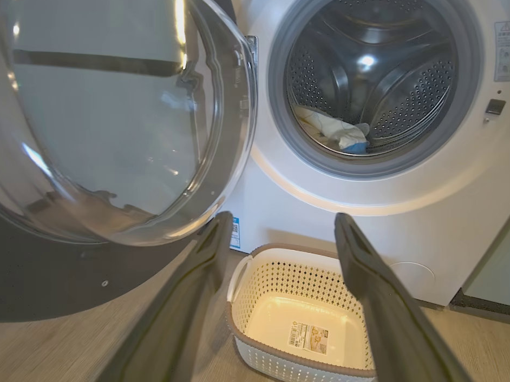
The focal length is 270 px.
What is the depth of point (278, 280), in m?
0.629
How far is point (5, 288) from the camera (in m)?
0.202
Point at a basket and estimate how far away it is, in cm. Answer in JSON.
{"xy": [294, 312], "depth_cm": 61.2}
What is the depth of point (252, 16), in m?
0.423
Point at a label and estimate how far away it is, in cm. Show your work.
Location: (506, 28)
Opposite edges: (505, 22), (505, 80)
Apparent span = 80 - 22 = 58 px
Real span ≈ 7.7 cm
Distance from the camera = focal length · real span / apparent span = 270 · 7.7 / 58 = 35.8 cm
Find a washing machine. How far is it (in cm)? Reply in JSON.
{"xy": [460, 70], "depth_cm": 37.6}
